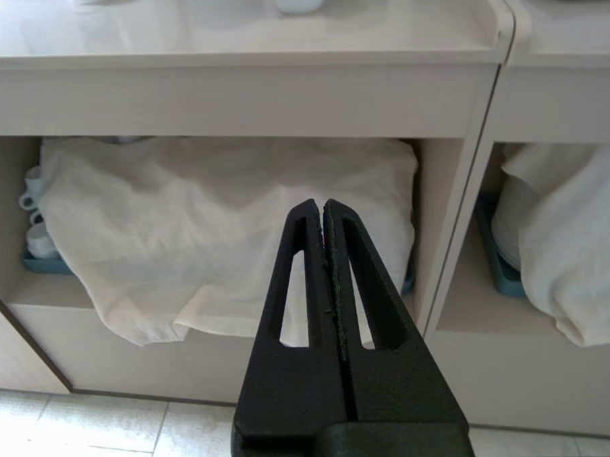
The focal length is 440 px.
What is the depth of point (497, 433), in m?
1.014
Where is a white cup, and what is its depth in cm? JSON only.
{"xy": [38, 241], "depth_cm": 88.2}
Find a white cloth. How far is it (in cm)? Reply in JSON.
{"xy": [164, 207], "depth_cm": 78.2}
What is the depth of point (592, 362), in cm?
78.5
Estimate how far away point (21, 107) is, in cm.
53.2
